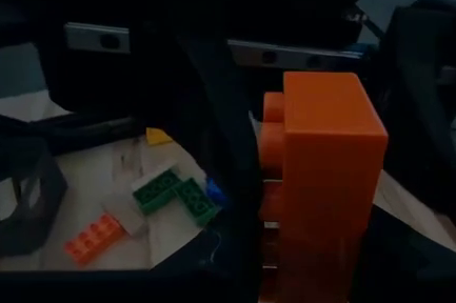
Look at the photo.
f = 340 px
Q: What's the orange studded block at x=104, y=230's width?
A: Side to side, the width of the orange studded block at x=104, y=230 is about 3.4 centimeters.
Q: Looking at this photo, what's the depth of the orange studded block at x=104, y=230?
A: Measured from the camera, the orange studded block at x=104, y=230 is 43.5 centimeters away.
